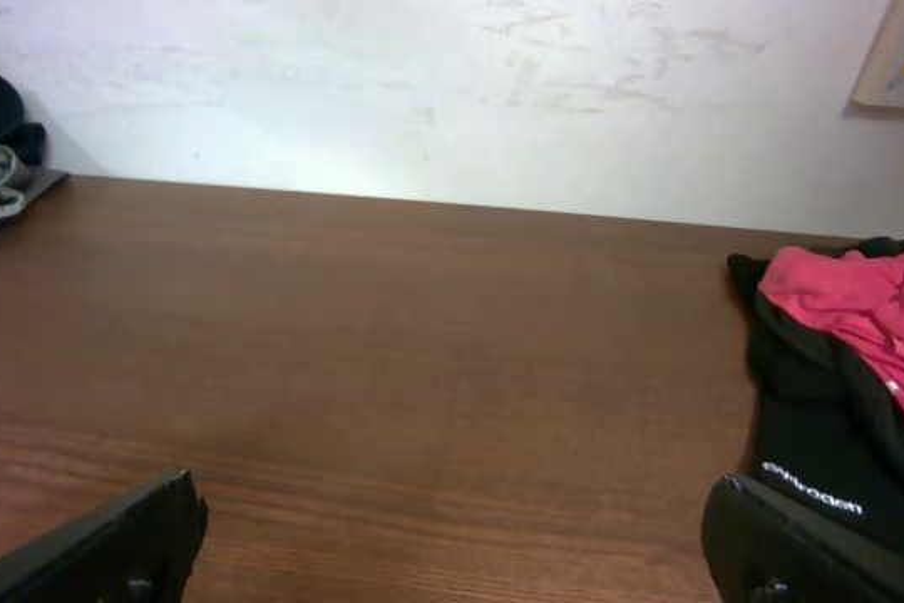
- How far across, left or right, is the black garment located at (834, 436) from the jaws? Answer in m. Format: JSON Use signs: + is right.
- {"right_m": 0.236}
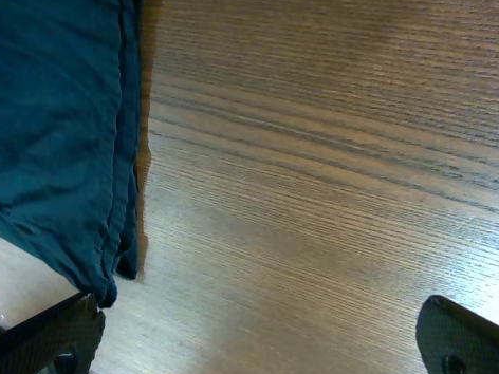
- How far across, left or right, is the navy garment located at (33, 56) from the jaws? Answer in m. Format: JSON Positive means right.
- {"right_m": -0.153}
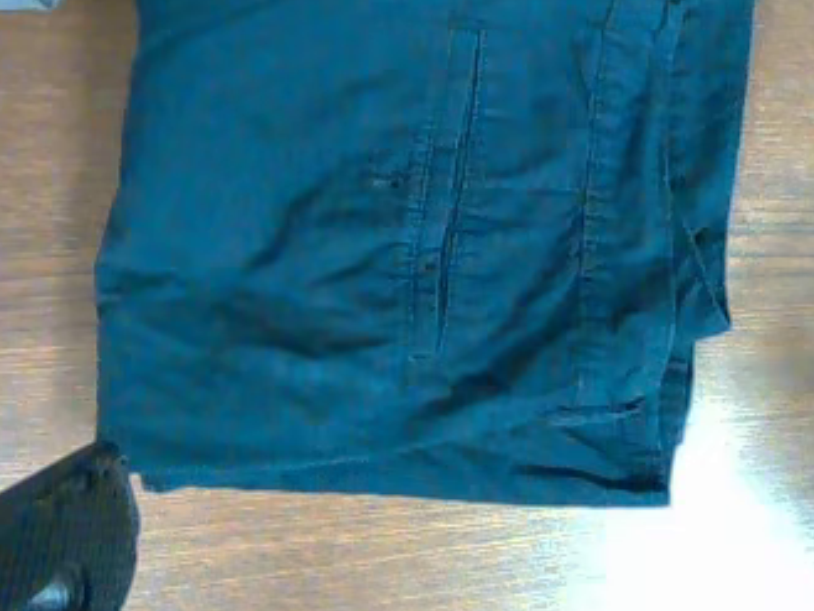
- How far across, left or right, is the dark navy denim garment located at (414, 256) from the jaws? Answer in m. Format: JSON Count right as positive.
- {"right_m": -0.046}
